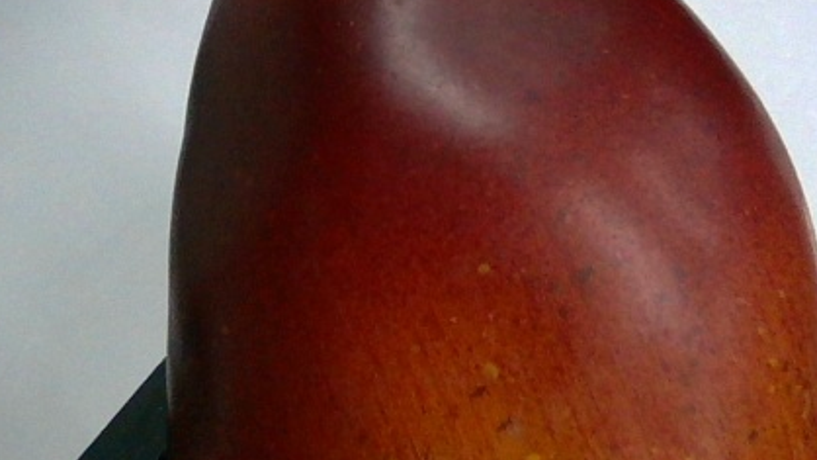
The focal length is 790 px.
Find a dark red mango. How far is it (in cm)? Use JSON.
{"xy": [501, 331], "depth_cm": 6.0}
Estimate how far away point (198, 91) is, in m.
0.081
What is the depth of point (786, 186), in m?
0.070
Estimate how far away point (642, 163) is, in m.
0.065
